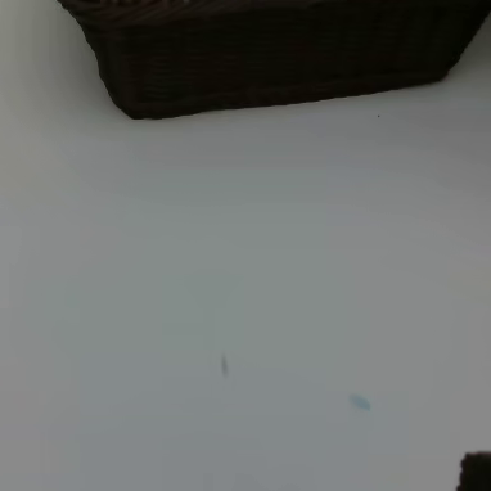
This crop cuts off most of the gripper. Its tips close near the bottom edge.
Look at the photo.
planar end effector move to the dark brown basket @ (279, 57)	Right 6.0 cm, then up 2.5 cm.
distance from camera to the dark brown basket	43.5 cm.
